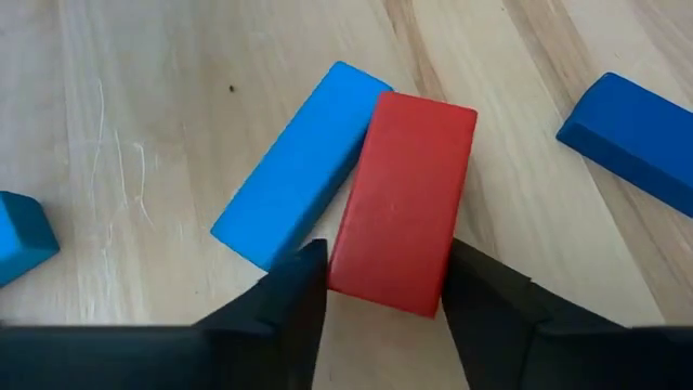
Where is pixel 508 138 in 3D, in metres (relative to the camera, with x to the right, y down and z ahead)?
(0.059, -0.022, 0.129)

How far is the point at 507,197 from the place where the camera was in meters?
0.123

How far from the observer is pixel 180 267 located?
4.88 inches

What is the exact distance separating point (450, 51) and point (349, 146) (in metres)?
0.063

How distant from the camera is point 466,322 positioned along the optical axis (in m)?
0.084

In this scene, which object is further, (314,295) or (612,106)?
(612,106)

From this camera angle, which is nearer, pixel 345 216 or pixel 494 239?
pixel 345 216

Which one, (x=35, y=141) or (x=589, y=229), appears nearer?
(x=589, y=229)

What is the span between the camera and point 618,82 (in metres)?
0.118

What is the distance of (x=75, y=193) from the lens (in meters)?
0.134

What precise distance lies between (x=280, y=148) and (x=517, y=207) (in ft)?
0.275

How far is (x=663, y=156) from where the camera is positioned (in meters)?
0.111

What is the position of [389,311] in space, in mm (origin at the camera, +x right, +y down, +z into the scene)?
(13, 37, 116)

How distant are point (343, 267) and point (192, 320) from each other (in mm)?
65

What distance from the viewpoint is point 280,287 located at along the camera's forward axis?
2.86 inches

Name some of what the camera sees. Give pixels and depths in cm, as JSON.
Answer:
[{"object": "red block", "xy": [401, 200], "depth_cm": 9.1}, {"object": "blue block", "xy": [298, 163], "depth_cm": 11.6}]

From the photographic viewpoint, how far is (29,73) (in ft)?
0.492

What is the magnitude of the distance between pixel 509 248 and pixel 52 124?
0.184 meters
